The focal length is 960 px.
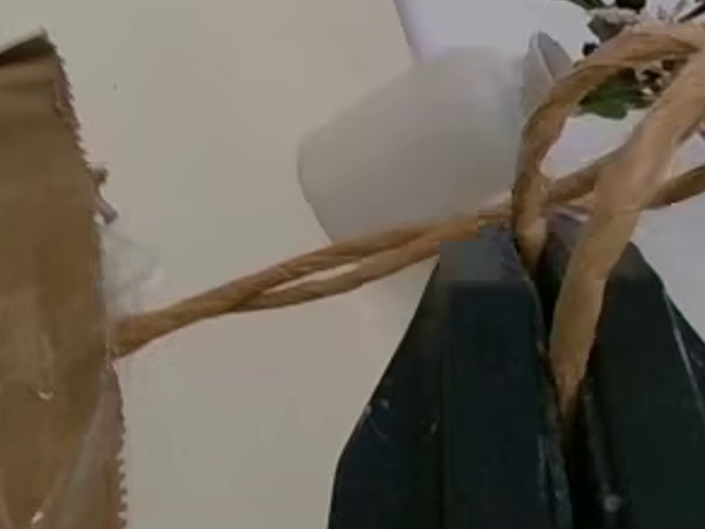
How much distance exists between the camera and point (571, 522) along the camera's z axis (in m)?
0.063

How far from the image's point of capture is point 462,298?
7.6cm

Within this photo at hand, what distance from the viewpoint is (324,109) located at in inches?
22.91

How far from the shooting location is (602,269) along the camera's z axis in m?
0.073

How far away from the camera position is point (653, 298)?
74mm

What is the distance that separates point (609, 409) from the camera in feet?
0.217

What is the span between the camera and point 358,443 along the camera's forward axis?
0.069 meters

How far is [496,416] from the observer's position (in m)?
0.066

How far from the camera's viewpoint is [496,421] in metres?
0.066

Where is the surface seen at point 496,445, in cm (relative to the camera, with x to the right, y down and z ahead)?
(1.0, 1.2, 6.5)
